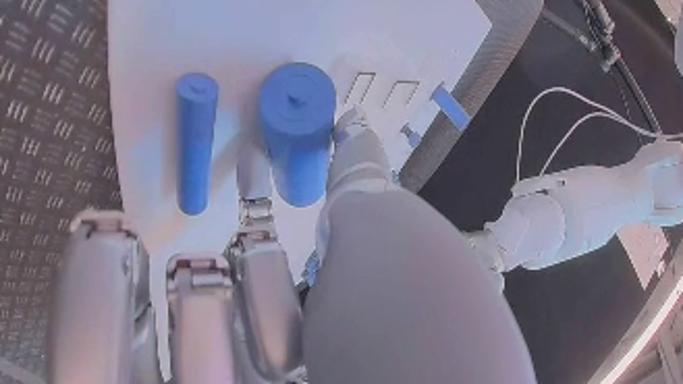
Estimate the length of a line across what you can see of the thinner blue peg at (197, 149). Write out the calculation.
Actual size: about 5.0 cm
Endpoints: (197, 73), (197, 214)
Size in pixels = 214 - 73 = 141 px
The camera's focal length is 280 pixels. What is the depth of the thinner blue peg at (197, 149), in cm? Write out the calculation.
Depth = focal length * actual size / size in pixels = 280 * 5.0 / 141 = 9.9 cm
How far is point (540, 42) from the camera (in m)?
0.513
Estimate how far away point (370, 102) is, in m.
0.167
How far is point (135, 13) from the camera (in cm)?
6.1
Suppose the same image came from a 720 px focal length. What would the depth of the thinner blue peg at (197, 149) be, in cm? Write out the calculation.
Depth = focal length * actual size / size in pixels = 720 * 5.0 / 141 = 25.5 cm
